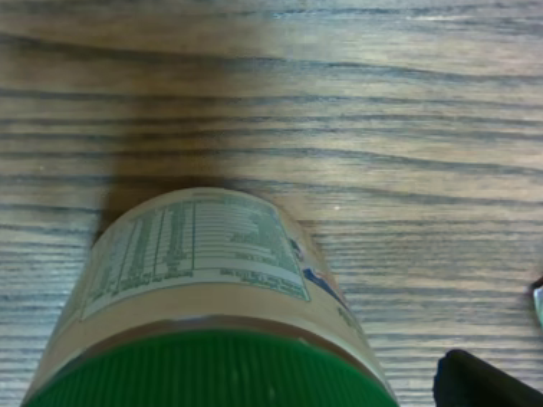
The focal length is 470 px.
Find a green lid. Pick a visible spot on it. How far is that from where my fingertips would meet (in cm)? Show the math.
Where the fingertips would meet: at (219, 372), depth: about 9.5 cm
Green lid: at (200, 394), depth: about 5.9 cm
Forward = object depth - fingertip depth = 5.9 - 9.5 = -3.6 cm
Right of the fingertips: about -0.2 cm
Down from the fingertips: about -1.0 cm
Total distance = sqrt(forward^2 + right^2 + down^2) = sqrt((-3.6)^2 + (-0.2)^2 + (-1.0)^2) = 3.7 cm
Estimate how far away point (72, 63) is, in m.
0.109
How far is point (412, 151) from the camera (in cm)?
12.1
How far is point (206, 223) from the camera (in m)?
0.099
